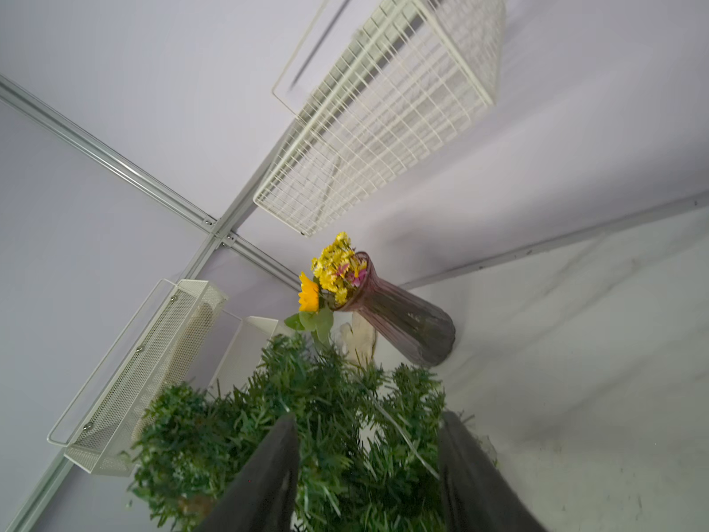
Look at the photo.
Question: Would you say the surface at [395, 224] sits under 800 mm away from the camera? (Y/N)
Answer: Y.

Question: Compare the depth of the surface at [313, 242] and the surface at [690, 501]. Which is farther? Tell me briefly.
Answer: The surface at [313, 242] is farther.

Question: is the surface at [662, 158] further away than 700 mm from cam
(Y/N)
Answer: N.

